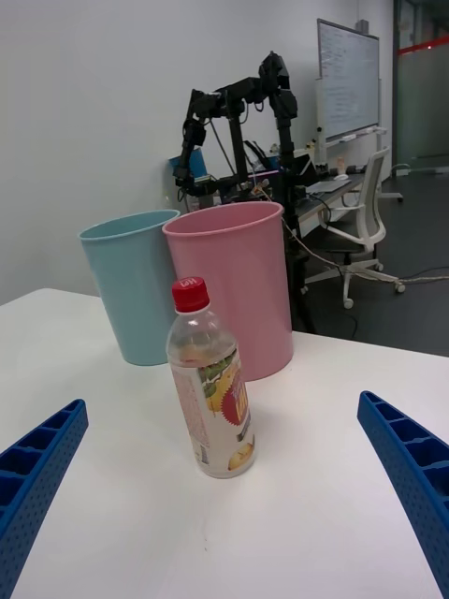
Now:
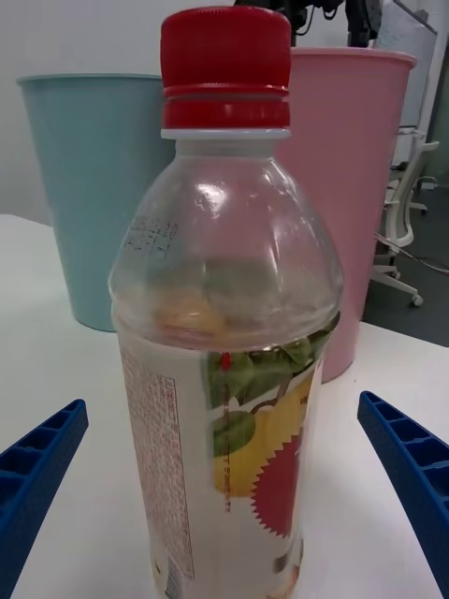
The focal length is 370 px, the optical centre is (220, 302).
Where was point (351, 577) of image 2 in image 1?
[278, 450]
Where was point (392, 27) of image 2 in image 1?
[334, 47]
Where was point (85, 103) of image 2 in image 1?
[120, 248]
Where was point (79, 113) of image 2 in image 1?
[117, 253]
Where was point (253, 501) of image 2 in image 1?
[222, 412]
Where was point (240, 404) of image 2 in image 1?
[210, 380]
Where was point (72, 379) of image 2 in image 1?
[136, 395]
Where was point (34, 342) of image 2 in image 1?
[106, 379]
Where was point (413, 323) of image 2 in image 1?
[399, 309]
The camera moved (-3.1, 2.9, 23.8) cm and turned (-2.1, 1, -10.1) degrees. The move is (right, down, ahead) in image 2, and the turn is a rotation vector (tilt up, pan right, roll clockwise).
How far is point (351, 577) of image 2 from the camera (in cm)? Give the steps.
Same point in image 1: (278, 450)
Lens distortion: too large to triangulate
Depth ~ 16.5 cm
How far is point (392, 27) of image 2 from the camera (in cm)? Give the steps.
Same point in image 1: (334, 47)
Lens distortion: too large to triangulate
Depth ~ 284.6 cm
